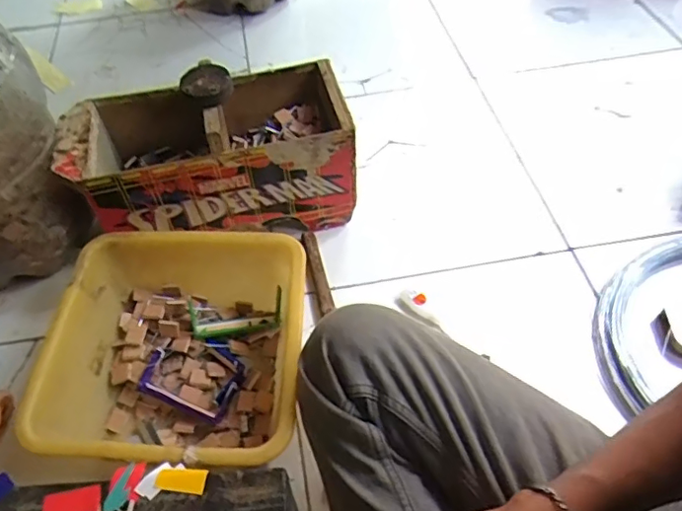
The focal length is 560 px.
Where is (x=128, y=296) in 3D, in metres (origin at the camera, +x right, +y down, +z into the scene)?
(-0.270, 0.052, 0.693)

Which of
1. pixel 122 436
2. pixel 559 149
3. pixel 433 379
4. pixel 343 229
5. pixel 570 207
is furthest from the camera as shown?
pixel 570 207

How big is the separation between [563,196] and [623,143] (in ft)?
0.516

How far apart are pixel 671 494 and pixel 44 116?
0.708 meters

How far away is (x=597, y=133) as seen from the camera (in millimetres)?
1037

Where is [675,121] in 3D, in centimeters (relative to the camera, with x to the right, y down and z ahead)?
(61.9, -24.8, 107.6)

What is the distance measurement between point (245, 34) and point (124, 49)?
0.234 m

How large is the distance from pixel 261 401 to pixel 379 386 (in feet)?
0.676

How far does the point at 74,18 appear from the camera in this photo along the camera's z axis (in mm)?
1106

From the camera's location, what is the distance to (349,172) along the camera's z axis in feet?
2.417

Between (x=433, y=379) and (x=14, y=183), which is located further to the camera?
(x=14, y=183)

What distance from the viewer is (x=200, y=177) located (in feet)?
2.226

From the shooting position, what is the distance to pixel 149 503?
39.7 centimetres

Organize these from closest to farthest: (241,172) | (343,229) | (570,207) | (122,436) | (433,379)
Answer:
(433,379), (122,436), (241,172), (343,229), (570,207)

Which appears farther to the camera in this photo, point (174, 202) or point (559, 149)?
point (559, 149)

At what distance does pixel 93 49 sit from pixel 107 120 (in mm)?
370

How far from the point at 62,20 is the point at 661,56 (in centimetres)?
115.7

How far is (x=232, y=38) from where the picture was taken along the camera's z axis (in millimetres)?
1064

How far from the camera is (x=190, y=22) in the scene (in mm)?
1078

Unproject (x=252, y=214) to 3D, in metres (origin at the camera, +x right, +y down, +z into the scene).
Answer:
(-0.121, -0.056, 0.749)

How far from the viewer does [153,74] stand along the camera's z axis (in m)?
1.038

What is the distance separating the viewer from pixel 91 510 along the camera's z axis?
39.3 cm

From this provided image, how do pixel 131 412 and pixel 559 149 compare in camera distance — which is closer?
pixel 131 412
